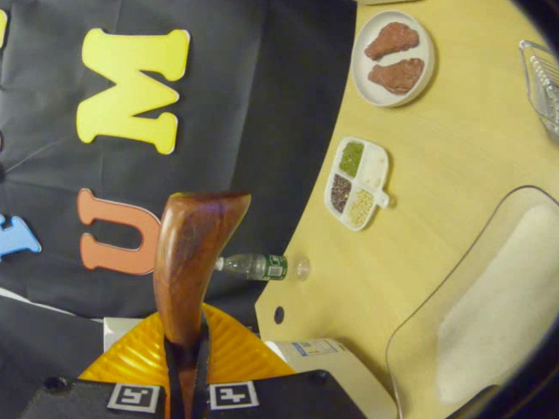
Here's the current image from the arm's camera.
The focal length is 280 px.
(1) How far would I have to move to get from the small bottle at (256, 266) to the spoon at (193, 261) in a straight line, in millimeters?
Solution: 509 millimeters.
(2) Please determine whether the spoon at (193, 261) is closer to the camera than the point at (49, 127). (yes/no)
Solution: Yes.
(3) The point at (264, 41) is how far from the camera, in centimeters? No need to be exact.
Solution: 54 centimeters.
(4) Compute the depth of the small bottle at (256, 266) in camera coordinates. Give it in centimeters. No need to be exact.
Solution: 57 centimeters.
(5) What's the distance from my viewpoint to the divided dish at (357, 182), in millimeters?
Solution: 531 millimeters.
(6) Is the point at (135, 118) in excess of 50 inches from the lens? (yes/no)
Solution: No.
